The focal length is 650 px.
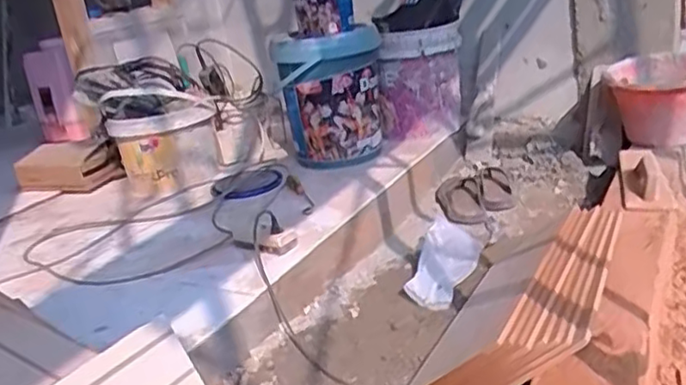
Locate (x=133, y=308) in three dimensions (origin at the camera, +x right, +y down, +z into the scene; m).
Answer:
(-0.415, 0.231, 1.296)

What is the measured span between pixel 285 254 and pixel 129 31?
4.181 ft

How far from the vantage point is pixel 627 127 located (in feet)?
5.94

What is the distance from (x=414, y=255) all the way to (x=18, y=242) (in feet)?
3.60

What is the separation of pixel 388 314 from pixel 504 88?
3.365 feet

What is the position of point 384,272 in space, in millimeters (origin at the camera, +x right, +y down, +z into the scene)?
(99, 191, 1556)

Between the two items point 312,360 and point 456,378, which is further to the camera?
point 312,360

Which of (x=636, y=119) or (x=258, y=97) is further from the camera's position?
(x=258, y=97)

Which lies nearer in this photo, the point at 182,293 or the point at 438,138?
the point at 182,293

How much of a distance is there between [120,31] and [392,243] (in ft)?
4.08

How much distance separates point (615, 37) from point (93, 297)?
1599mm

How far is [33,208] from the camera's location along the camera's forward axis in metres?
2.00

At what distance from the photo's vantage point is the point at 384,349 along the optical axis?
4.153ft

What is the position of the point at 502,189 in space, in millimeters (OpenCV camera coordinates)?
(456, -9, 1871)

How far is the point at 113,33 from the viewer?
87.25 inches

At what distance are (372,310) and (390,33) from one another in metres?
0.89

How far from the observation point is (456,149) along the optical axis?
2119mm

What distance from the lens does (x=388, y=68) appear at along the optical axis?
6.436ft

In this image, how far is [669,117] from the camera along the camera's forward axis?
170.4 cm

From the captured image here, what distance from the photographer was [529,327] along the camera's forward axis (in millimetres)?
950

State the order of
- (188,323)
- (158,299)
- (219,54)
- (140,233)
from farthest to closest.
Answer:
(219,54) > (140,233) > (158,299) > (188,323)

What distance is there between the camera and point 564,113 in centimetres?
209.4

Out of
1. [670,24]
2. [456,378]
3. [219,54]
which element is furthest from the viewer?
[219,54]
